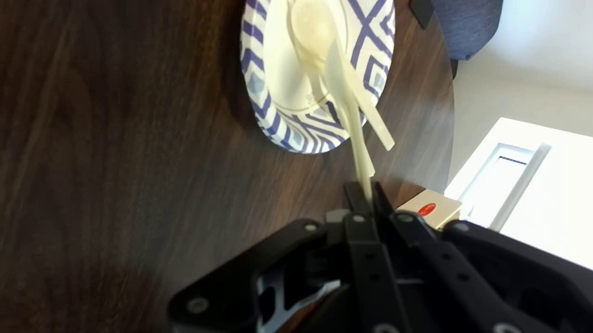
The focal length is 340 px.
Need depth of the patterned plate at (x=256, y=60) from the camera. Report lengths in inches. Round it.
roughly 7 in
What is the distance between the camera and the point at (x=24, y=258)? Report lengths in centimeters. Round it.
roughly 18 cm
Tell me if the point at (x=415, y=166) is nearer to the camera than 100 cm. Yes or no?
yes
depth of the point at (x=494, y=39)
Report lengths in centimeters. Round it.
roughly 148 cm
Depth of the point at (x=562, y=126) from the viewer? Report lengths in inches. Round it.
roughly 52 in
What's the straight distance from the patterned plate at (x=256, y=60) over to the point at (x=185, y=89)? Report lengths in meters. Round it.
roughly 0.05 m
